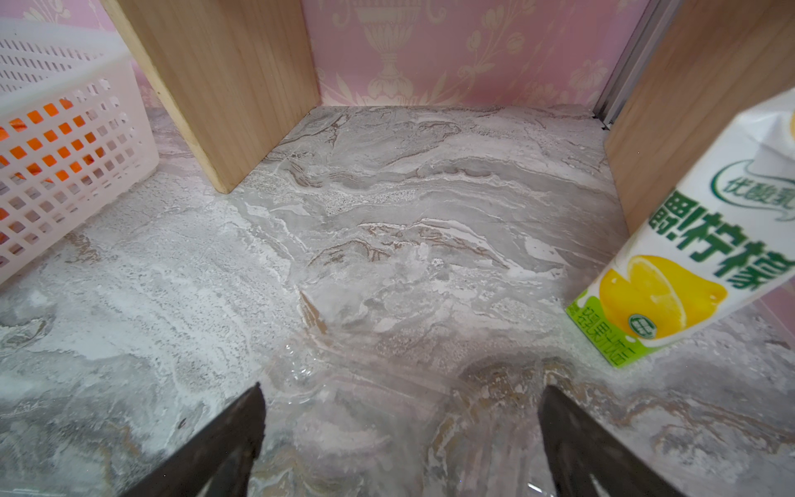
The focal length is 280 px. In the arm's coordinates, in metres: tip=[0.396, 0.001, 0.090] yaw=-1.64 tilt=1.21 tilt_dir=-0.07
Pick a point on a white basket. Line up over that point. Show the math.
White basket: pixel (78, 149)
Going straight down, the gripper lands at: (399, 447)
Error right in the image ≈ -0.257 m
Error up in the image ≈ 0.174 m
Image right, in the arm's axes = (cos(yaw), sin(yaw)) = (cos(-1.64), sin(-1.64)) = (-0.069, -0.998)
Image up, in the arm's axes = (-sin(yaw), cos(yaw)) = (0.998, -0.069)
Move = error right × image right + error up × image up = -0.257 × (-0.069, -0.998) + 0.174 × (0.998, -0.069) = (0.191, 0.244) m
Goal = tip + move = (0.396, 0.001) + (0.191, 0.244) = (0.587, 0.245) m
Distance to move = √(0.191² + 0.244²) = 0.310 m
Lined up to begin with (within 0.02 m)? 0.310 ≥ 0.02, so no
